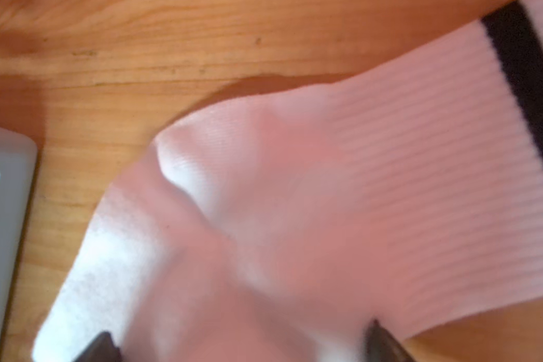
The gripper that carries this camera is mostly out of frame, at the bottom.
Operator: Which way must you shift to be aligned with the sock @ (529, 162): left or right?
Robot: I'd say right.
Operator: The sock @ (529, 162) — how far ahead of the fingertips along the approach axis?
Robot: About 1.9 cm along the axis.
